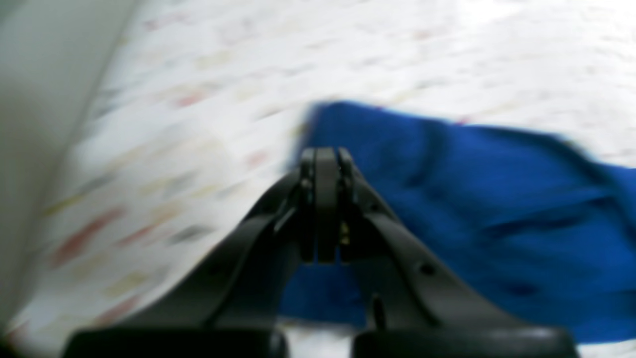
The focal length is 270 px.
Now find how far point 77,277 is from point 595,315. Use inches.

12.9 inches.

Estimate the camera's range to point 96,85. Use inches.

7.4 inches.

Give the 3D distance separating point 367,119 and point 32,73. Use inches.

9.4 inches.

